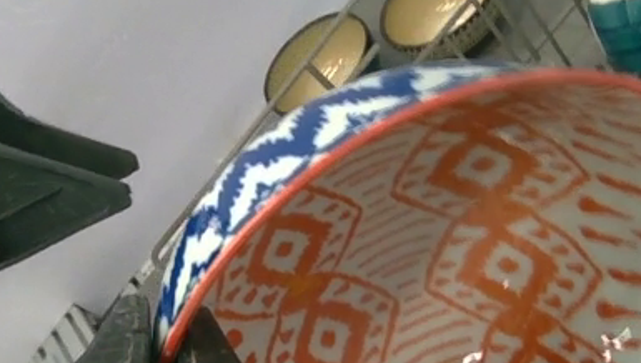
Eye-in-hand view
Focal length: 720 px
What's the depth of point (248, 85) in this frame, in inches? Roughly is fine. Roughly 36 inches
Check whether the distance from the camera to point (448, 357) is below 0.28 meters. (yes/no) Yes
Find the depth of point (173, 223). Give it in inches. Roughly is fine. Roughly 36 inches
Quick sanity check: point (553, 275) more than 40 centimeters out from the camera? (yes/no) No
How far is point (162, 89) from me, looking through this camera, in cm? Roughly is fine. Roughly 85 centimeters
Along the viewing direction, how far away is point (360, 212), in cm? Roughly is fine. Roughly 16 centimeters
